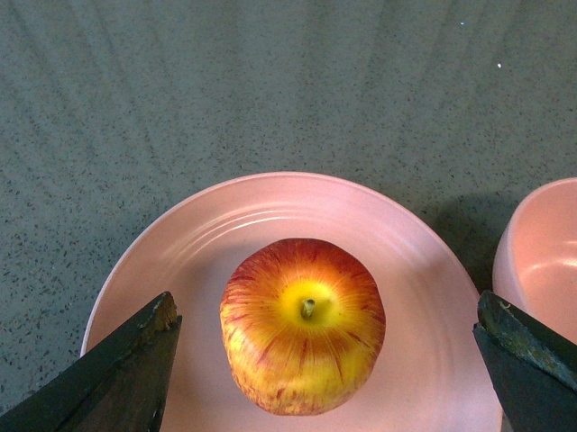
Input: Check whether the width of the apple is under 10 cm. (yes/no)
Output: Yes
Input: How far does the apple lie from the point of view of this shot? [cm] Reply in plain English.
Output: Seen from the camera, the apple lies at a depth of 14 cm.
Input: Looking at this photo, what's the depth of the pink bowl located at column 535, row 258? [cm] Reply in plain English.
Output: The distance between the camera and the pink bowl located at column 535, row 258 comes out to 22 cm.
